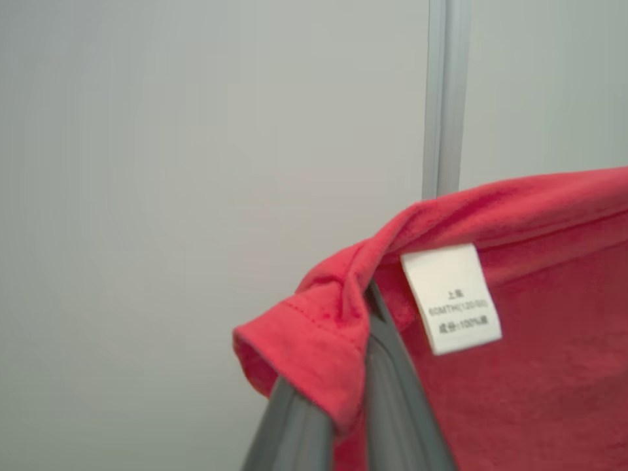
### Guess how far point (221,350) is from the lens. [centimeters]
44.3

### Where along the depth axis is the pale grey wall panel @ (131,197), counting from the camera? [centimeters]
38.1

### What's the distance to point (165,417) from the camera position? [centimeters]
43.4

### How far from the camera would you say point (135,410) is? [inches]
16.6

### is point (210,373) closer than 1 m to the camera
Yes

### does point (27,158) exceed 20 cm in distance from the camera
Yes

